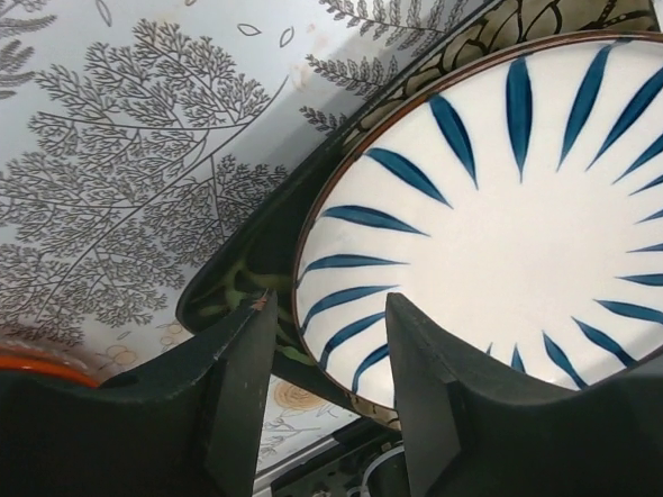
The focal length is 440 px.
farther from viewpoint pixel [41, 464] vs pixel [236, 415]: Pixel [236, 415].
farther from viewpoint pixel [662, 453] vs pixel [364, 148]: Pixel [364, 148].
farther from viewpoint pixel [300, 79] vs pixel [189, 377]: Pixel [300, 79].
